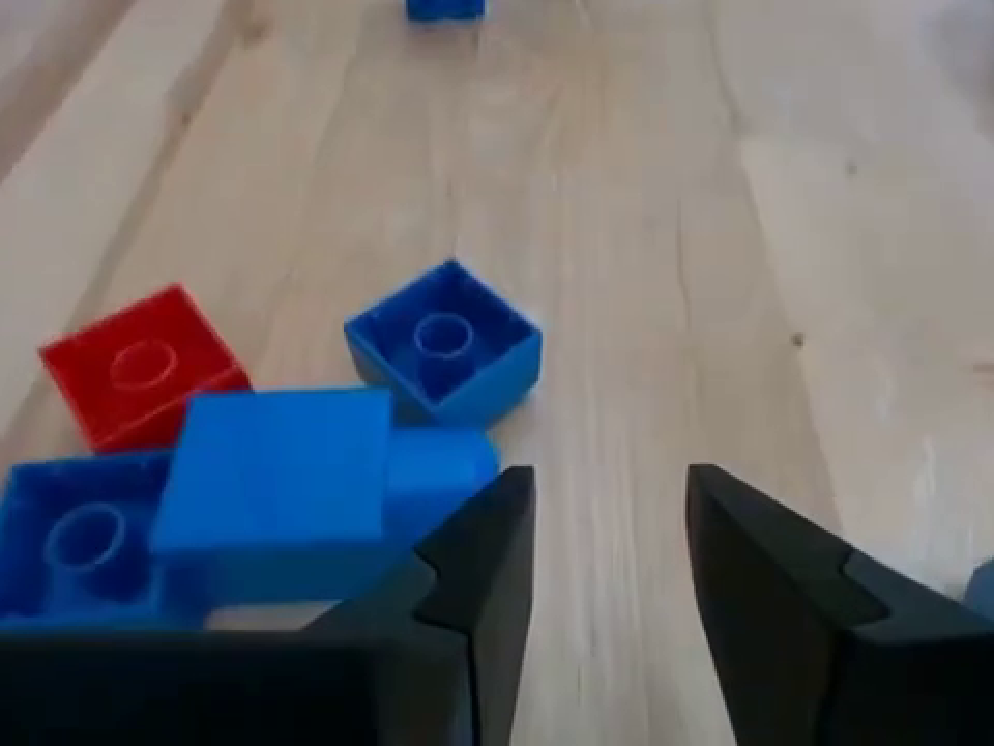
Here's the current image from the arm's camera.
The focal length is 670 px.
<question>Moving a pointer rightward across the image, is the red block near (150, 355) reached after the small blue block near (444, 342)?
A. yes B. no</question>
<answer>B.</answer>
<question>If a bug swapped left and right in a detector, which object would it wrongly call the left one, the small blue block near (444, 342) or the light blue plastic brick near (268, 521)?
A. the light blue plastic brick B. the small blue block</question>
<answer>B.</answer>
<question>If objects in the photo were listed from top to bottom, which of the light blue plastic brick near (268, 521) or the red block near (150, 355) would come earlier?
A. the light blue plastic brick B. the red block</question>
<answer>B.</answer>
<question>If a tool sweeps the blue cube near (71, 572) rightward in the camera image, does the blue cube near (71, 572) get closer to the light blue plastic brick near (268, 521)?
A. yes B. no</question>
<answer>A.</answer>
